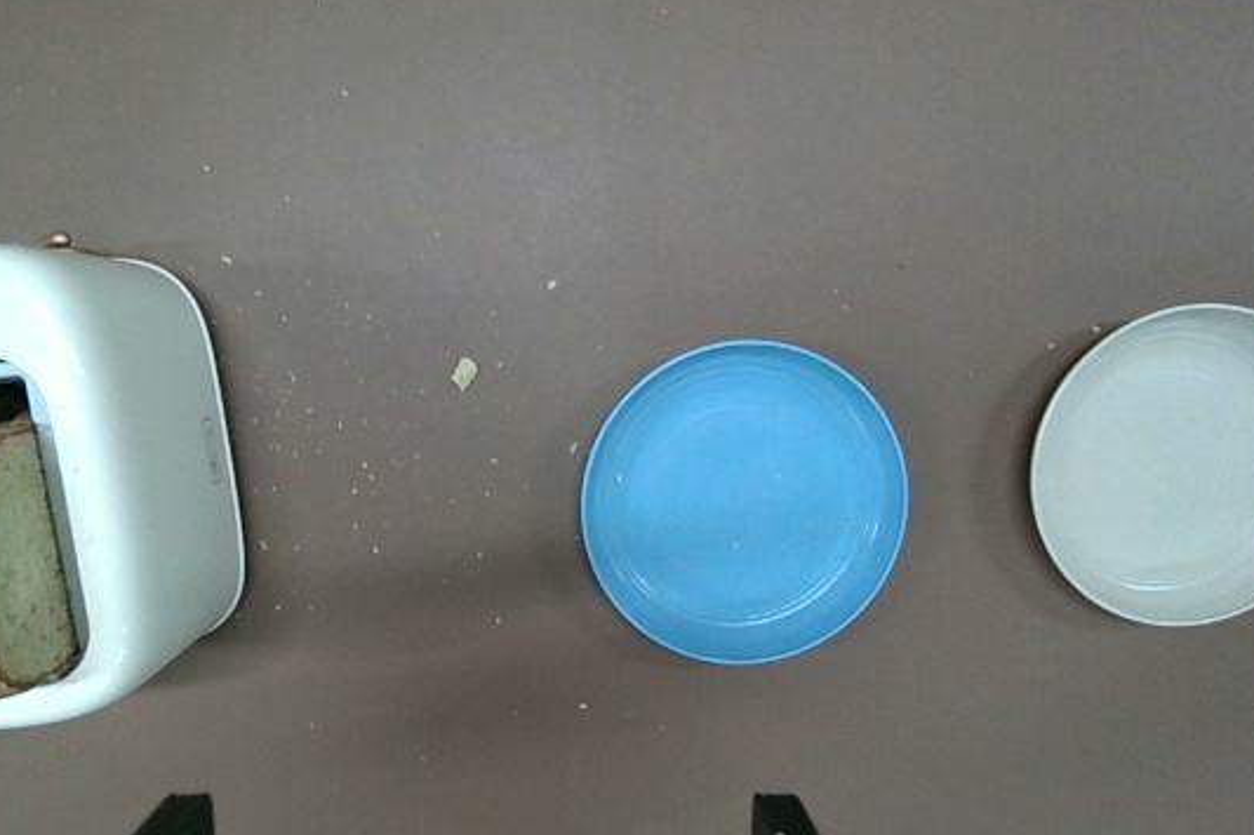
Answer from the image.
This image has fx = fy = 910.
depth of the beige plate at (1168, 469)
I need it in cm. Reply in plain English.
Seen from the camera, the beige plate at (1168, 469) lies at a depth of 56.6 cm.
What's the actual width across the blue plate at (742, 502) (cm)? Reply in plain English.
From the image, the width of the blue plate at (742, 502) is estimated at 20.1 cm.
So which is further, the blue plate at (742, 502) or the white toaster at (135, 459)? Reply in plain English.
Between the blue plate at (742, 502) and the white toaster at (135, 459), the greater distance from the camera belongs to the blue plate.
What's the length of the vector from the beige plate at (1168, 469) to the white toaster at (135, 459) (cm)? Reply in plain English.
Measured point to point, the beige plate at (1168, 469) and the white toaster at (135, 459) are 60.0 cm apart.
